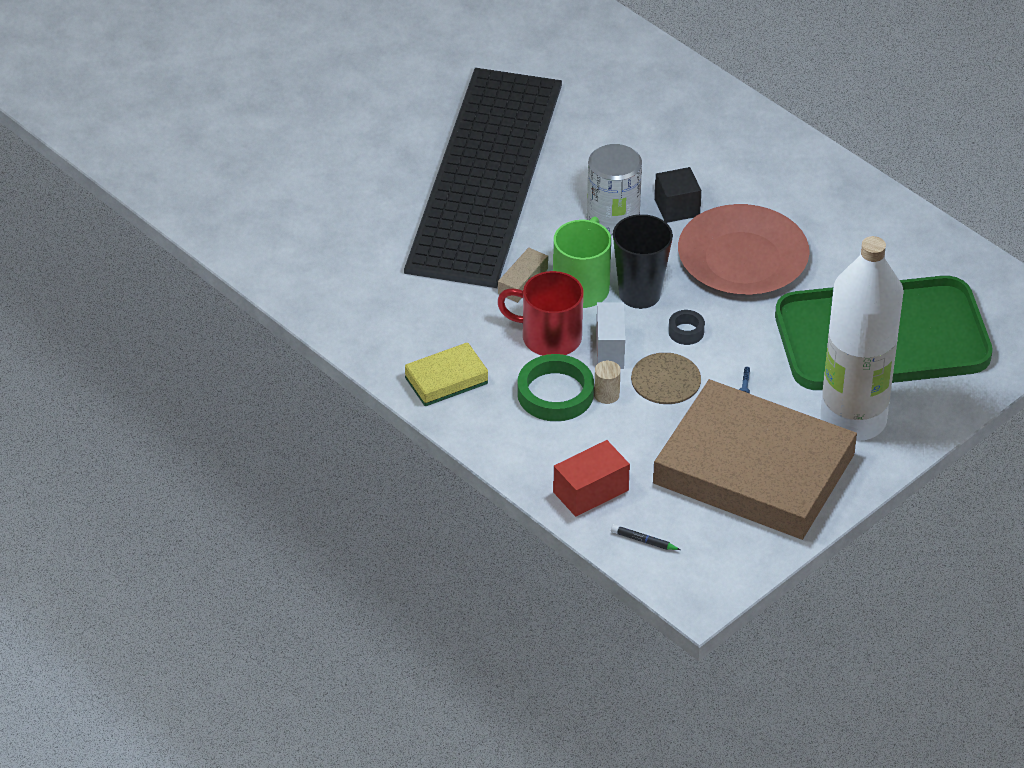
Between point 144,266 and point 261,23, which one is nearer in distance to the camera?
point 261,23

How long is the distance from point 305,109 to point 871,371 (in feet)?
3.301

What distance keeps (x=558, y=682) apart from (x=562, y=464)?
78.7 centimetres

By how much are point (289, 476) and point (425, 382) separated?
90.6 centimetres

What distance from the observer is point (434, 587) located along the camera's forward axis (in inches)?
197.51

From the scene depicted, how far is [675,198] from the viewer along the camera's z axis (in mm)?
4539

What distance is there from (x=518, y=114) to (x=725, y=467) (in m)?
0.759

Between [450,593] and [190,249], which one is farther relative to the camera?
[450,593]

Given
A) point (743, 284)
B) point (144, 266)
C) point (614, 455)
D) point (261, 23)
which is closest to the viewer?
point (614, 455)

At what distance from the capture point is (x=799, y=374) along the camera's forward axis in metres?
4.341

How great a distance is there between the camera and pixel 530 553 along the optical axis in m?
5.066

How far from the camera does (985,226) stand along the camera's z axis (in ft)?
18.338

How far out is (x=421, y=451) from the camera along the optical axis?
5.215 meters

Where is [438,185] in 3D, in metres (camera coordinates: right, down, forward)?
(-0.103, -0.278, 4.600)

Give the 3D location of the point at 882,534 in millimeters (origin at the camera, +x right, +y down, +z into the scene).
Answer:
(576, 234, 5098)

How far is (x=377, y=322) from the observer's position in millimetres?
4429

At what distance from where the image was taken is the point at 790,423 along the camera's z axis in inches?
167.07
